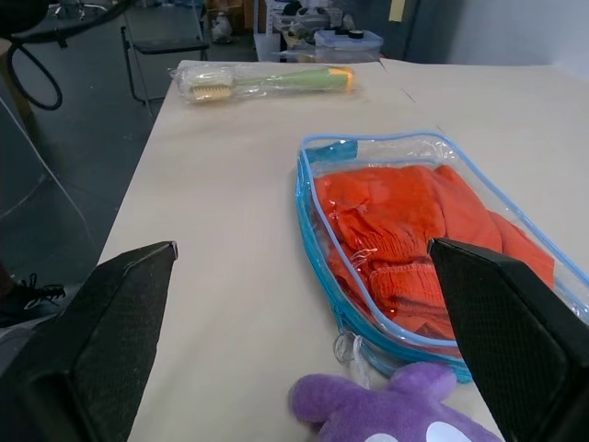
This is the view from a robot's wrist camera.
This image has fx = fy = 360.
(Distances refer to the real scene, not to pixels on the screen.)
The distance separating the point at (266, 187) and the point at (362, 35) is roughly 101 centimetres.
The distance separating the point at (529, 280) and the point at (222, 315) is roughly 21 centimetres.
The distance separating the point at (340, 305) and the point at (458, 343) is roughly 15 centimetres.
Between the point at (529, 280) and the point at (302, 340), the one more in the foreground is the point at (529, 280).
For the point at (222, 315) versus the point at (362, 35), the deeper object is the point at (362, 35).
In camera coordinates, the point at (458, 343) has a depth of 9 centimetres.
The picture puts the point at (266, 187) at a depth of 37 centimetres.
